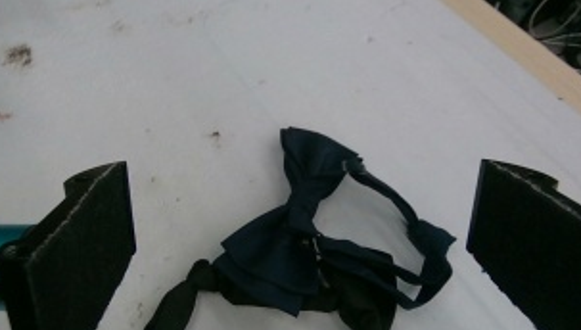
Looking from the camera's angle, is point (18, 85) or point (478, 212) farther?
point (18, 85)

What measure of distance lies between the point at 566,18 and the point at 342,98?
154.2 cm

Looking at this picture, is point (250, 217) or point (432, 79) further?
point (432, 79)

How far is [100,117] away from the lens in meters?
0.26

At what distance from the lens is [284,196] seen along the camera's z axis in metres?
0.25

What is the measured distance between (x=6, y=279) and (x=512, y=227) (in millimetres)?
92

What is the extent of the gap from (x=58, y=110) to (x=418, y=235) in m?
0.24

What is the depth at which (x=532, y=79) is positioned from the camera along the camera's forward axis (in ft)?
1.11

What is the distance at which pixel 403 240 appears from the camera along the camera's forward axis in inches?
9.73

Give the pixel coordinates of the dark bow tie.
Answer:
(302, 244)

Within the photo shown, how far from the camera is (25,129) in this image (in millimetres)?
250

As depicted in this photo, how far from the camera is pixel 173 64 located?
0.30 meters

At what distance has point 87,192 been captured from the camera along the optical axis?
0.07 meters

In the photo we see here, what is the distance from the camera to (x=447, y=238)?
23.2 cm

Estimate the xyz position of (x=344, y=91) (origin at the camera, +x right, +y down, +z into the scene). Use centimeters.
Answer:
(3.8, -5.4, 30.7)

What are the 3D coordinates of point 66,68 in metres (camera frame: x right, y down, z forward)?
(-0.159, -0.069, 0.283)

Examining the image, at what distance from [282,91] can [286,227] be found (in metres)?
0.12

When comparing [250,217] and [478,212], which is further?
[250,217]
